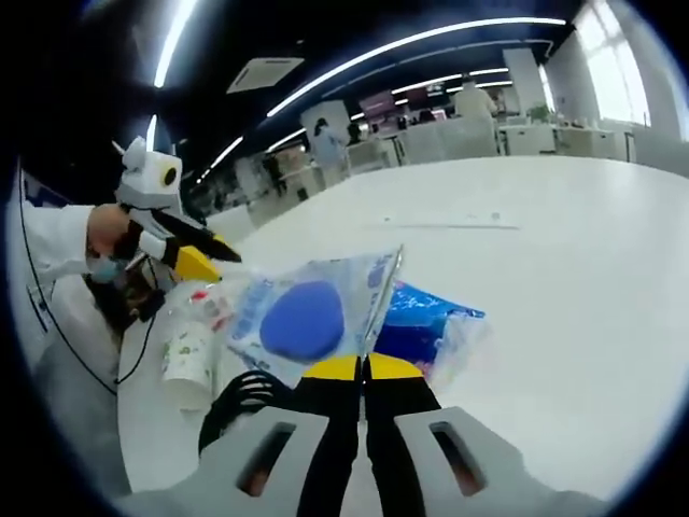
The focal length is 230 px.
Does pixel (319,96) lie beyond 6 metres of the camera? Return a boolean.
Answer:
False
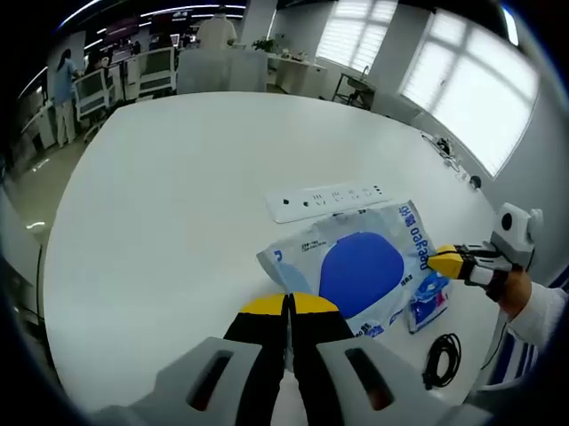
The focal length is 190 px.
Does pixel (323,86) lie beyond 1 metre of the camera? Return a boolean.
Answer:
True
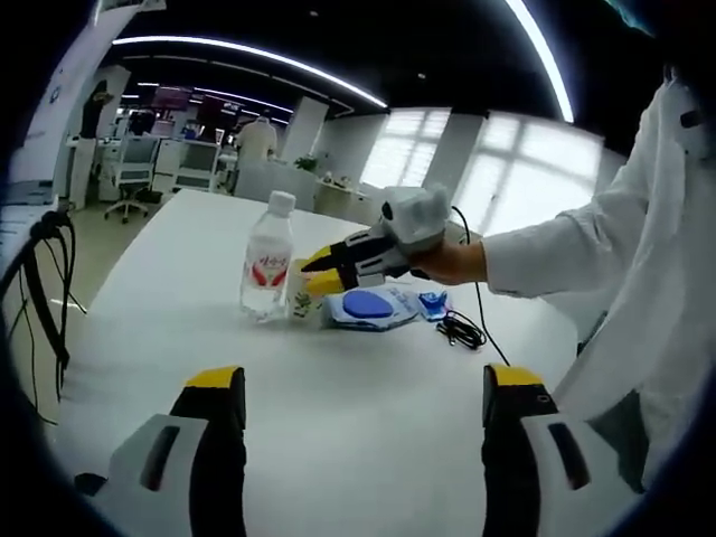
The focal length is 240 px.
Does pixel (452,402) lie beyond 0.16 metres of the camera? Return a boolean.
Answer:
True
